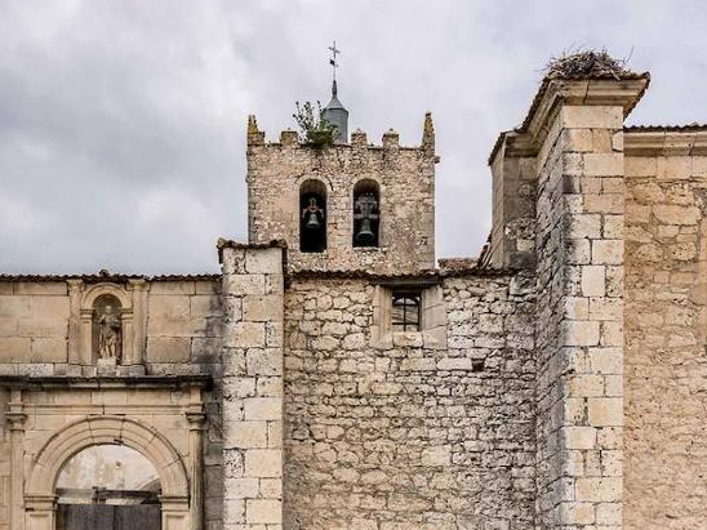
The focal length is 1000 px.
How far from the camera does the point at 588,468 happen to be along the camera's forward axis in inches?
439

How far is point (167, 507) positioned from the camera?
12.6 m

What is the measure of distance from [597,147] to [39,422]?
7.76 meters

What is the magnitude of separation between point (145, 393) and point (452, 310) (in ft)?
13.5

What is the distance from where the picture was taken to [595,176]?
11834 millimetres

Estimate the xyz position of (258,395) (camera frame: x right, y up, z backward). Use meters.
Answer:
(-1.13, -1.54, -11.74)

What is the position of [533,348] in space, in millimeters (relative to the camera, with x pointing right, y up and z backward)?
(2240, -1064, -12715)

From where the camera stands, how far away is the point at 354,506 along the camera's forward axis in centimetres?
1226

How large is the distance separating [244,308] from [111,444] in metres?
2.82

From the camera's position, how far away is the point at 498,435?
12527mm

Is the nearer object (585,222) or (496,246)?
(585,222)

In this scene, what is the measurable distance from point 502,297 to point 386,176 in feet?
43.7

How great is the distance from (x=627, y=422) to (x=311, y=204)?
1535 cm

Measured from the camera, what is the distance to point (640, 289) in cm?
1235

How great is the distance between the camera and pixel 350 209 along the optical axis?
25.9 metres

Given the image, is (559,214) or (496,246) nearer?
(559,214)

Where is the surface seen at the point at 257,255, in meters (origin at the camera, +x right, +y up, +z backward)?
(-1.18, 0.10, -12.17)

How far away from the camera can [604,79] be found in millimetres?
11905

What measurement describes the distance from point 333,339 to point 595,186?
143 inches

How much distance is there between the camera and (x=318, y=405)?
41.1ft
